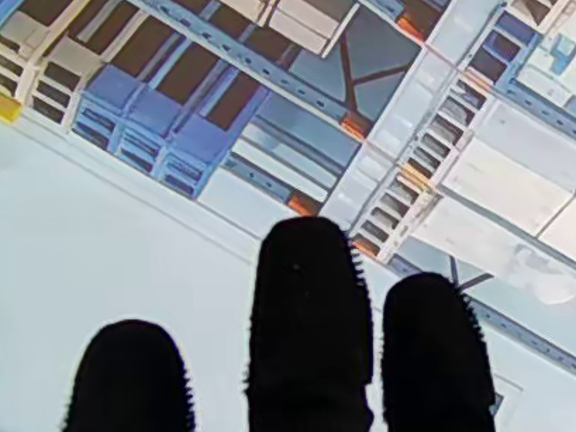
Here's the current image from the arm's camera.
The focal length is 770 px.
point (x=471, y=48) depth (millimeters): 580
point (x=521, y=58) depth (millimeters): 587
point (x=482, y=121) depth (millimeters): 561
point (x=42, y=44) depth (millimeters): 522
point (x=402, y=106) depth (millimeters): 551
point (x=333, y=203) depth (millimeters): 517
